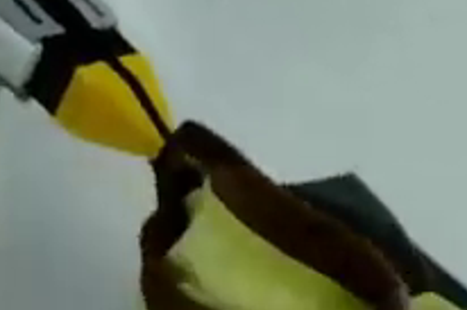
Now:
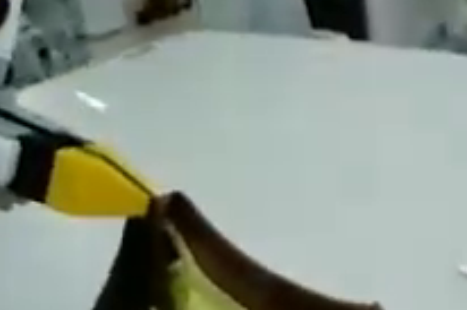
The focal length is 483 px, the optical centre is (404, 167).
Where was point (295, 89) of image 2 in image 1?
out of view
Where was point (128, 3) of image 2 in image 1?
out of view
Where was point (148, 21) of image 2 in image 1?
out of view
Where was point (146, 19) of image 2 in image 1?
out of view
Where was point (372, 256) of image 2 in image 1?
out of view
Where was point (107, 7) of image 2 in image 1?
out of view
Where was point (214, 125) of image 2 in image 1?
out of view
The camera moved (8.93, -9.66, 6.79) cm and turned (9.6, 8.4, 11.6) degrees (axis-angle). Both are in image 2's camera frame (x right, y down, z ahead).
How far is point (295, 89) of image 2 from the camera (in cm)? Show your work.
Same point in image 1: out of view, so can't triangulate
Estimated depth ~ 93.3 cm
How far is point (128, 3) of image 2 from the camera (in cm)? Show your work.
Same point in image 1: out of view, so can't triangulate
Estimated depth ~ 622.9 cm
